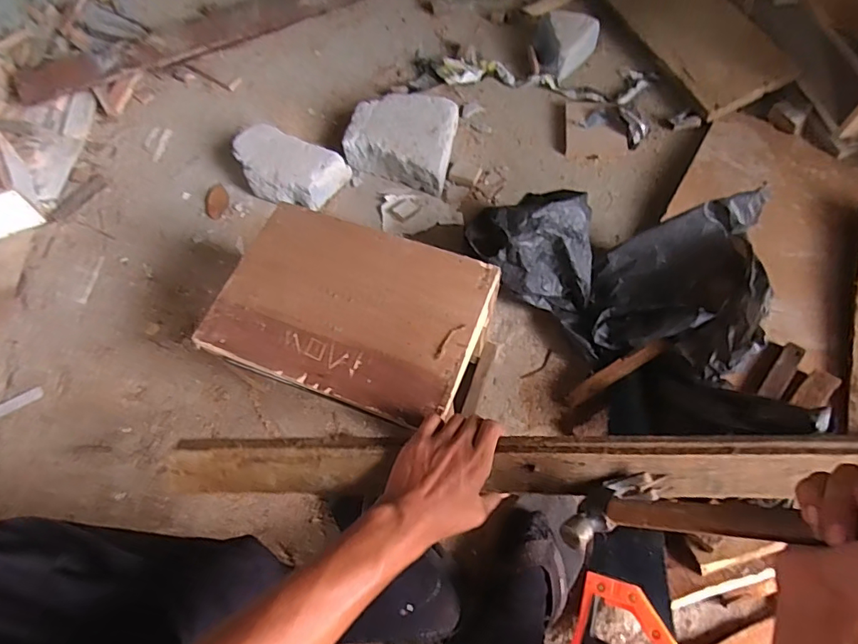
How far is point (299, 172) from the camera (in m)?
0.905
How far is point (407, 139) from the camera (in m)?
0.922
